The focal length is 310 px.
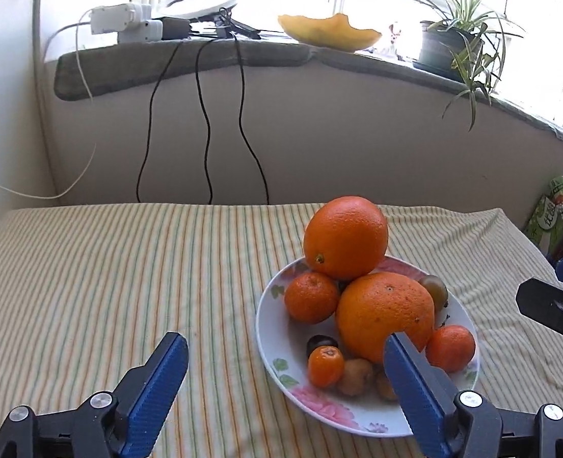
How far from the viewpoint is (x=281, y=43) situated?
1.383ft

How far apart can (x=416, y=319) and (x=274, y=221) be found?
0.697ft

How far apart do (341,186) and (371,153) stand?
0.085 metres

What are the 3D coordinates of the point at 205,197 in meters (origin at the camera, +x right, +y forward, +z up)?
(-0.130, 0.529, 0.055)

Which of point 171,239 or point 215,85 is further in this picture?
point 215,85

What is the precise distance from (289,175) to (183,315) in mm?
361

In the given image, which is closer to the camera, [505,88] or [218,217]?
[218,217]

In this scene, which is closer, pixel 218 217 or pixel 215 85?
pixel 218 217

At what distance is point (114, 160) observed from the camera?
463 mm

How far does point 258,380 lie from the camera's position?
0.204 m

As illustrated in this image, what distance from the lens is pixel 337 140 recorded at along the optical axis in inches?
20.50

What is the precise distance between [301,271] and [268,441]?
141mm

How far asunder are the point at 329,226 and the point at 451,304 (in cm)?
13.3

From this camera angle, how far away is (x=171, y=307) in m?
0.249

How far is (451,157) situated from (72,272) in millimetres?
662

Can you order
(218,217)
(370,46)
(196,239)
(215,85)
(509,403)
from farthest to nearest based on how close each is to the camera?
(370,46) → (215,85) → (218,217) → (196,239) → (509,403)

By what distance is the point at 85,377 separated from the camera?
0.180 m

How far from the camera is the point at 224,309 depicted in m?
0.254

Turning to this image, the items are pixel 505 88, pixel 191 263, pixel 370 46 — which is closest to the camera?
pixel 191 263

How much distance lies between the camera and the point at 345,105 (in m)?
0.485

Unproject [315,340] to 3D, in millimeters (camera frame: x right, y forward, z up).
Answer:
(24, 211, -78)

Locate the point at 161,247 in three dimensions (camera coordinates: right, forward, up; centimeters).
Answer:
(-12.3, 30.6, -1.8)

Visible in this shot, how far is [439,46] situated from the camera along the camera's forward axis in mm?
479
